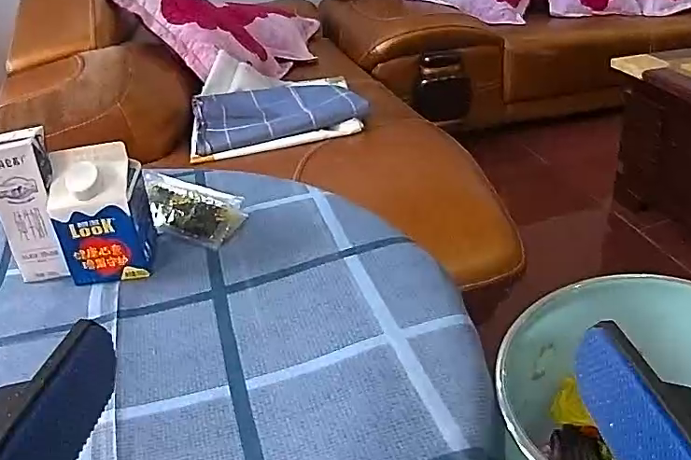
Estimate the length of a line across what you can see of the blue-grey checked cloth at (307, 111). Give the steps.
True size ≈ 37.7 cm
Edges: (197, 126), (368, 104)
Apparent size = √((368 - 197)² + (126 - 104)²) = 172 px
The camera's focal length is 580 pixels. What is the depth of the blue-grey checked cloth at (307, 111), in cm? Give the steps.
Distance = focal length × true size / apparent size = 580 × 37.7 / 172 = 127.1 cm
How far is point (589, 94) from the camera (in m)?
2.11
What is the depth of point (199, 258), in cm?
47.7
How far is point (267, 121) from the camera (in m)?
1.25
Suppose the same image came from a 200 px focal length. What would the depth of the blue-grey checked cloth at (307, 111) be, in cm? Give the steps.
Distance = focal length × true size / apparent size = 200 × 37.7 / 172 = 43.8 cm
